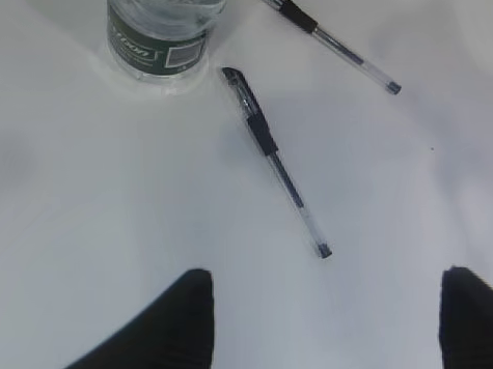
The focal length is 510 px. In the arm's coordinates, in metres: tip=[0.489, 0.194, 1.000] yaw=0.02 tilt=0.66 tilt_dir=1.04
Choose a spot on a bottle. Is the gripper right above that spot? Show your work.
Bottle: at (164, 1)
Spot straight below the gripper: (191, 279)
Error right in the picture ≈ -0.034 m
Error up in the picture ≈ 0.130 m
Picture right, in the arm's axes = (cos(yaw), sin(yaw)) = (cos(0.02), sin(0.02)) = (1.000, 0.020)
Picture up, in the arm's axes = (-sin(yaw), cos(yaw)) = (-0.020, 1.000)
Move = error right · picture right + error up · picture up = -0.034 · (1.000, 0.020) + 0.130 · (-0.020, 1.000) = (-0.037, 0.129) m
Goal = tip + move = (0.489, 0.194) + (-0.037, 0.129) = (0.452, 0.323) m
Distance to move = √((-0.037)² + 0.129²) = 0.134 m
Lined up (within 0.02 m)? 0.134 ≥ 0.02, so no
